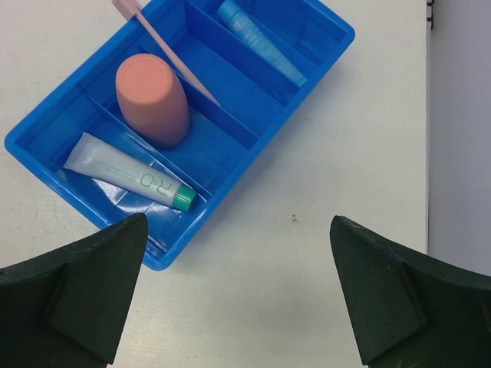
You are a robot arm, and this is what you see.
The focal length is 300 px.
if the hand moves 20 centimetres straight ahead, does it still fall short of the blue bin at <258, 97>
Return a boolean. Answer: True
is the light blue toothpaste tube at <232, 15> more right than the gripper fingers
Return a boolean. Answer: False
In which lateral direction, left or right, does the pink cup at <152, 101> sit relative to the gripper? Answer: left
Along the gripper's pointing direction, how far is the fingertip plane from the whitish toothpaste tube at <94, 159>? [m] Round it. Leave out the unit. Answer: 0.17
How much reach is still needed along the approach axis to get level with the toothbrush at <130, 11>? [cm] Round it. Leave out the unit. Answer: 25
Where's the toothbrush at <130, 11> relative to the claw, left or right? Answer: left
